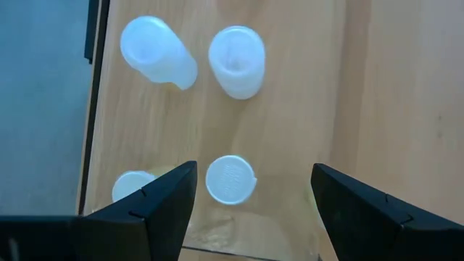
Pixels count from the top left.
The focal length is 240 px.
### If the white-capped bottle @ 156,55 and the white cap @ 230,180 traded places, would the white cap @ 230,180 then be on the left or right of the white-capped bottle @ 156,55 in the photo?
(A) right (B) left
B

### If the picture were gradually cropped from its left side, which of the white cap @ 230,180 or the white-capped bottle @ 156,55 would survive longer?
(A) the white-capped bottle (B) the white cap
B

